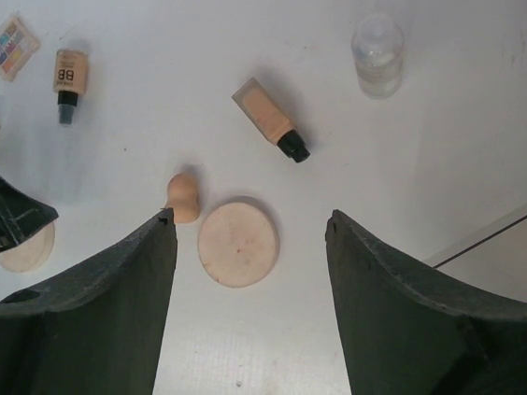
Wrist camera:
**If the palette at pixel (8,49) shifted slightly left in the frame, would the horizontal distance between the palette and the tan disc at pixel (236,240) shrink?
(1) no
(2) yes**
1

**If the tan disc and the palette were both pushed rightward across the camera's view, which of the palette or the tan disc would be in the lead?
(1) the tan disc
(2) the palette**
1

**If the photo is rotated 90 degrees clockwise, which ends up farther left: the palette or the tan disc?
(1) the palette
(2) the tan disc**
2

